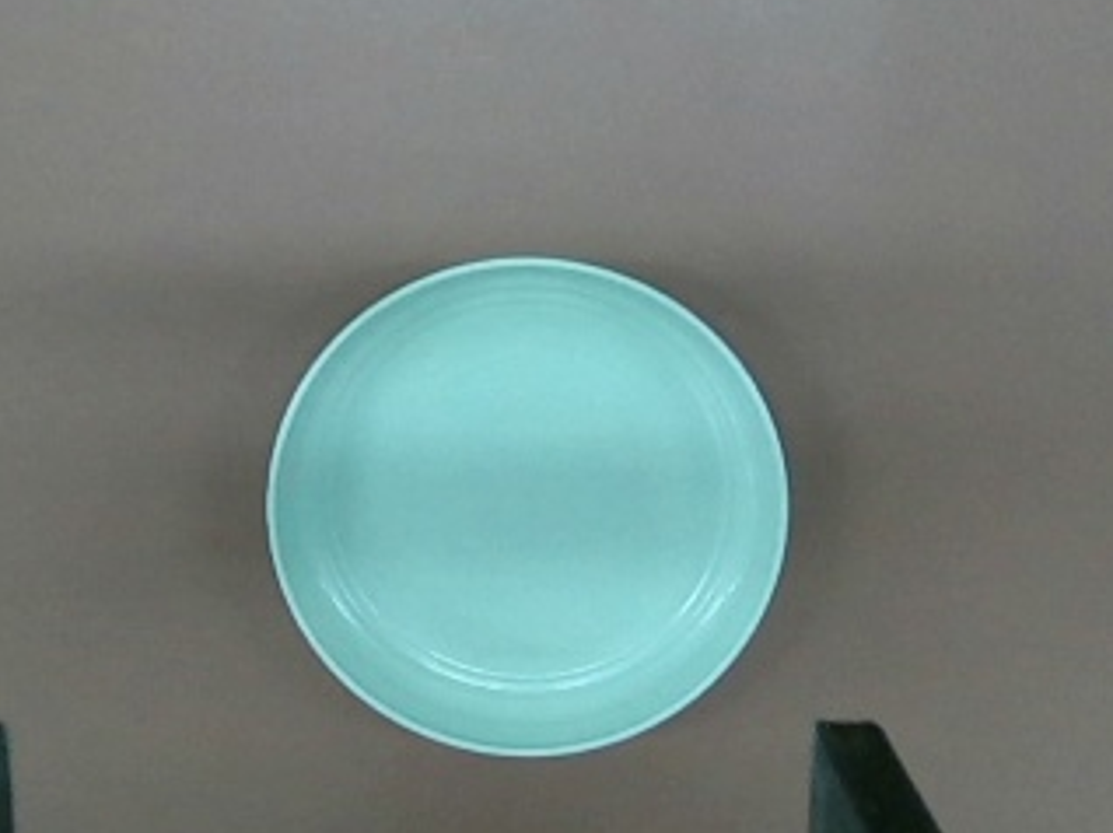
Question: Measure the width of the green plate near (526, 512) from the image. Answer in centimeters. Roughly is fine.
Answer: 20

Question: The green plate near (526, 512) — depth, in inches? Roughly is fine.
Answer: 21

